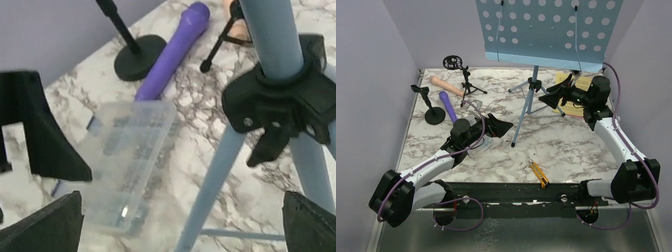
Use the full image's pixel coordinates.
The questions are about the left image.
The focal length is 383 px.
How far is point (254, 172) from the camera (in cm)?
48.2
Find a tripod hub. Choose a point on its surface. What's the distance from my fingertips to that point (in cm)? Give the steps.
Where the fingertips would meet: at (180, 201), depth ~ 14.9 cm
Tripod hub: at (286, 106), depth ~ 17.3 cm
Forward = object depth - fingertip depth = 17.3 - 14.9 = 2.4 cm
Right of the fingertips ~ 4.7 cm
Down from the fingertips ~ -4.0 cm
Total distance = sqrt(forward**2 + right**2 + down**2) = sqrt(2.4**2 + 4.7**2 + (-4.0)**2) = 6.6 cm
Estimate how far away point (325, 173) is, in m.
0.202
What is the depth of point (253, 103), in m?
0.182
